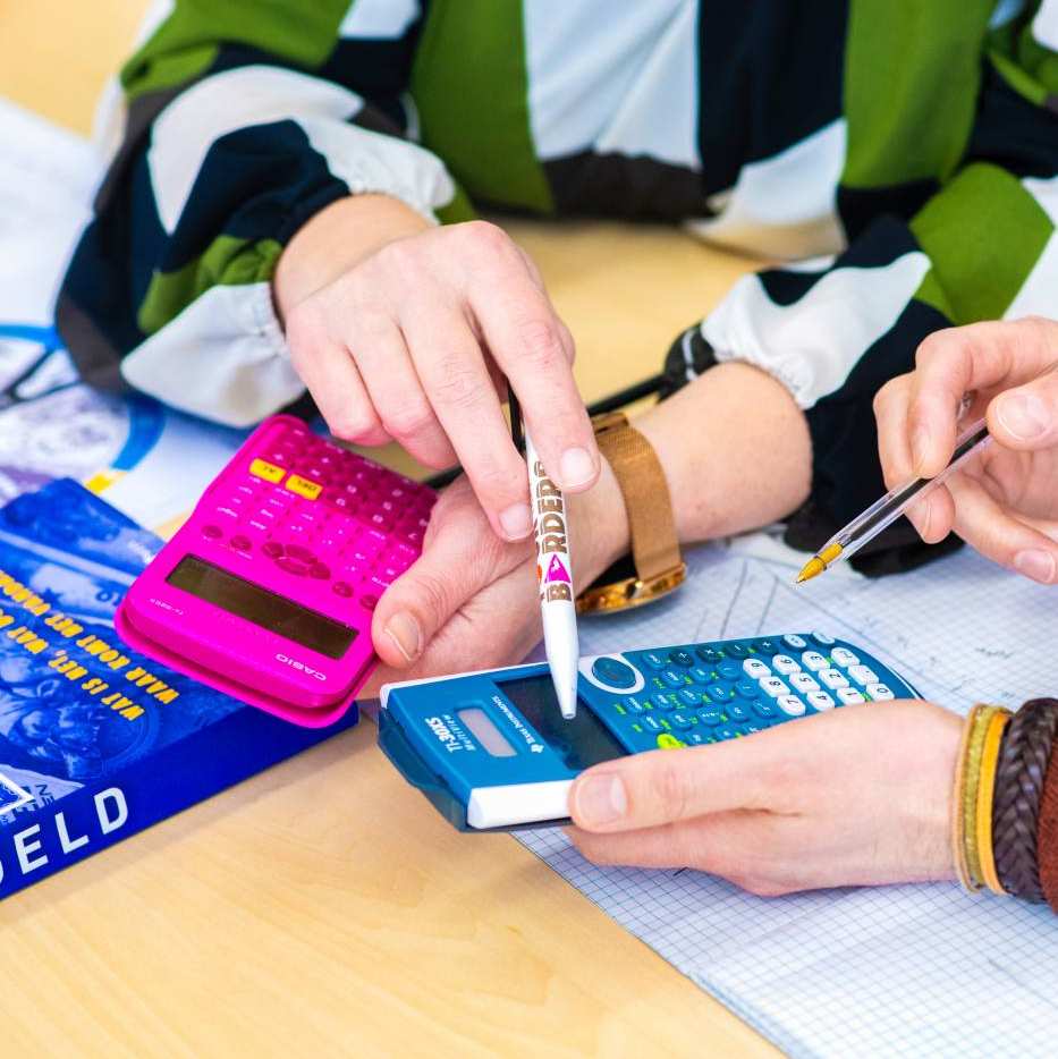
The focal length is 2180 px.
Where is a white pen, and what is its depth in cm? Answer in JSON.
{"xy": [555, 581], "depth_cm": 73.0}
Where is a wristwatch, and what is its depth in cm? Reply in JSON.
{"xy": [643, 523], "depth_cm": 84.0}
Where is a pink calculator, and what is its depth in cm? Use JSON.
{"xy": [280, 574], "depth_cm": 75.8}
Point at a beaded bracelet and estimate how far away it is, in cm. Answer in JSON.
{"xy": [974, 796], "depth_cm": 69.0}
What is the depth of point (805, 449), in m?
0.872
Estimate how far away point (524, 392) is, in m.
0.760
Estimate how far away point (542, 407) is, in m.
0.754
